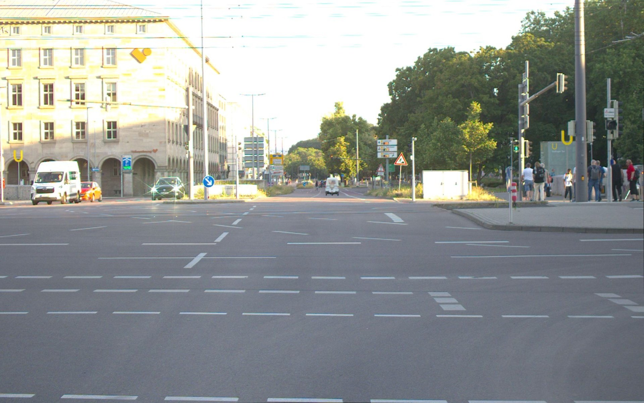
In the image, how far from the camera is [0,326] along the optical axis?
11397 mm

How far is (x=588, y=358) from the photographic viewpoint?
990cm

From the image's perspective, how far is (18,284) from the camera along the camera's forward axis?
50.8ft

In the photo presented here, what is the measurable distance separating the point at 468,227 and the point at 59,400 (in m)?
19.9

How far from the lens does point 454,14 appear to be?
38899 mm

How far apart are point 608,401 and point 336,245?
14.5 m

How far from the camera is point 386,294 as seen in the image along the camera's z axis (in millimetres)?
14579

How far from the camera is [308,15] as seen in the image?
3890cm

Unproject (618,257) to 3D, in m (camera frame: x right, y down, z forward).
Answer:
(4.99, 1.00, 19.23)

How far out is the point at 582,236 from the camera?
23969mm

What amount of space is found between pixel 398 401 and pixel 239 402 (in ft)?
3.62

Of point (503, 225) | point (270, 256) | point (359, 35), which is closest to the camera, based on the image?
point (270, 256)

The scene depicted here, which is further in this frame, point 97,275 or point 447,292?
point 97,275

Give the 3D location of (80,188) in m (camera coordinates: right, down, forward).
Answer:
(-14.97, -0.53, 71.82)

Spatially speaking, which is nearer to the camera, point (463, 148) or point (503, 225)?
point (503, 225)

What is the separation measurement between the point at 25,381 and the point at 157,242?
14891 mm

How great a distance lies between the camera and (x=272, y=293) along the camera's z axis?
14.5 metres

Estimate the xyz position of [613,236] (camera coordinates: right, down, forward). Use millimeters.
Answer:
(6078, 809, 23775)

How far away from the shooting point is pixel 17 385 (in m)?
8.35

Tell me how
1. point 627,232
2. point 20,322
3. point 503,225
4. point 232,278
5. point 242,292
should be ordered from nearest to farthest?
1. point 20,322
2. point 242,292
3. point 232,278
4. point 627,232
5. point 503,225

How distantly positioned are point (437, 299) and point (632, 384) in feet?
17.5

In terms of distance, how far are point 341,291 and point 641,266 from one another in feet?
17.9

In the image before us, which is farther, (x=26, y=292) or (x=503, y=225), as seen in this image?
(x=503, y=225)
